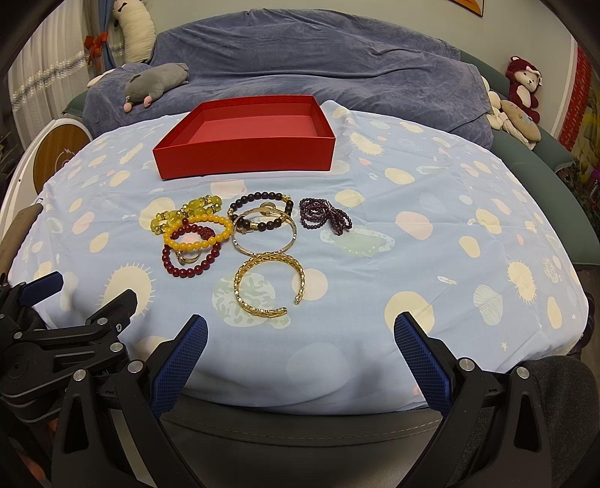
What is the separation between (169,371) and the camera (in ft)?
0.223

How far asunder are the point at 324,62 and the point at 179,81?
82.0 cm

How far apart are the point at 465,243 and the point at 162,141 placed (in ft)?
1.374

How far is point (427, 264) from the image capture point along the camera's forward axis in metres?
0.205

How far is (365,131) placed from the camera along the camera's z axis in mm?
402

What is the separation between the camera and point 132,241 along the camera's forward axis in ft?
0.677

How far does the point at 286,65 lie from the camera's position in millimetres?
977

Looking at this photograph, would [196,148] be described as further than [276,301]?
Yes

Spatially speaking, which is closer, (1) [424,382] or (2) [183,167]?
(1) [424,382]

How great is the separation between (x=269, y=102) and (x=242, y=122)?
7.1cm

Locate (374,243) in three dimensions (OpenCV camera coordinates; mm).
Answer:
(70, -9, 218)

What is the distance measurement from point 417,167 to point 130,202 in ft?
1.415

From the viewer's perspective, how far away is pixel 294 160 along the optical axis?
274 millimetres

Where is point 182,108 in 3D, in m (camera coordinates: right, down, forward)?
(-0.535, -0.649, 0.798)

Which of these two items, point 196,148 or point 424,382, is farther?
point 196,148

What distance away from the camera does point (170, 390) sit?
0.214 feet

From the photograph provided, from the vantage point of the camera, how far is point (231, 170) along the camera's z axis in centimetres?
28.0
